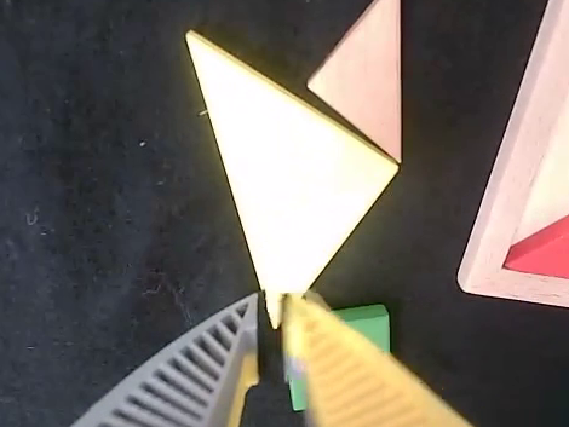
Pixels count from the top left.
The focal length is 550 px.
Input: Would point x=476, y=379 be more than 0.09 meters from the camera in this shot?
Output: yes
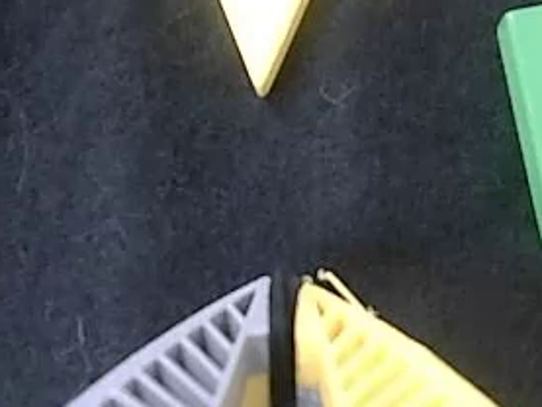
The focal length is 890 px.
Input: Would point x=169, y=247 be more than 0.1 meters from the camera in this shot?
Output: yes
